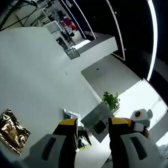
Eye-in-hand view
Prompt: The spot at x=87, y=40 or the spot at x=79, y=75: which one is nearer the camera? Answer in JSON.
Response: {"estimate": "spot at x=79, y=75"}

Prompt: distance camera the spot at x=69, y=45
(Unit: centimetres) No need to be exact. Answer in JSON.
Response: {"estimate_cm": 279}

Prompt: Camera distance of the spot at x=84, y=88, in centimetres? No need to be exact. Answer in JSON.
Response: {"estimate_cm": 80}

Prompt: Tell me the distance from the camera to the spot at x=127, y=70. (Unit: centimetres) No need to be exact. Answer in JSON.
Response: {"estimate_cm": 290}

